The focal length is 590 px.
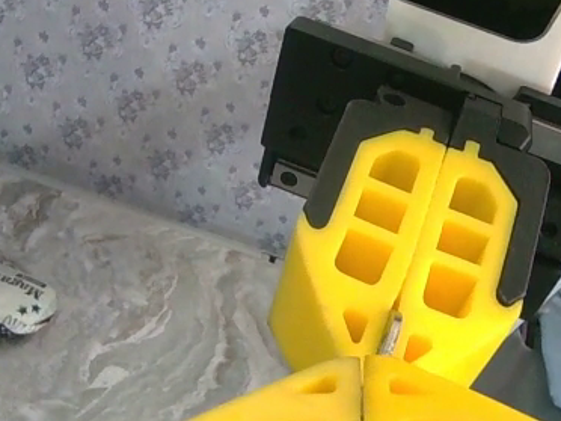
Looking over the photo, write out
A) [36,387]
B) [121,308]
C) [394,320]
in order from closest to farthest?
[394,320] → [36,387] → [121,308]

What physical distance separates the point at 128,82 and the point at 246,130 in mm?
154

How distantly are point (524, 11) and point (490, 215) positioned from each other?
0.156 ft

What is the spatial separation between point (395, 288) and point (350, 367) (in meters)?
0.04

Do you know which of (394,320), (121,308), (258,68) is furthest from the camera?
(258,68)

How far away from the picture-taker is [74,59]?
73.5 cm

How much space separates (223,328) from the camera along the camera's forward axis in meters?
0.65

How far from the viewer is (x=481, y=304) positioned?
0.392 feet

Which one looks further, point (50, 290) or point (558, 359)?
point (558, 359)

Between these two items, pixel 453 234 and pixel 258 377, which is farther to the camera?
pixel 258 377

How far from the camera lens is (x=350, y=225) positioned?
0.12 meters

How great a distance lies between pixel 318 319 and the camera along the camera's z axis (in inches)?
4.66

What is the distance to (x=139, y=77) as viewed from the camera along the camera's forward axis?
0.74 meters

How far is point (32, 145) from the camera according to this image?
2.646 ft

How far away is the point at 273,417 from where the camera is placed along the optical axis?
2.90 inches

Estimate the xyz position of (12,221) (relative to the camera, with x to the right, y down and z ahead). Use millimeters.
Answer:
(-287, 10, 678)

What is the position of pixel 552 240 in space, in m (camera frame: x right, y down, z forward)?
(0.082, 0.009, 0.170)

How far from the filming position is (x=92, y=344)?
0.58m

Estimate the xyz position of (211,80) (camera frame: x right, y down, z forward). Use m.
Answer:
(-0.083, -0.158, 0.728)

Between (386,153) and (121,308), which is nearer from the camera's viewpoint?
(386,153)

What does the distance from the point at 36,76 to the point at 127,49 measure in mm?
123

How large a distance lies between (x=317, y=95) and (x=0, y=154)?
0.76 meters

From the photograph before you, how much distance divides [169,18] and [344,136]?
0.61 m
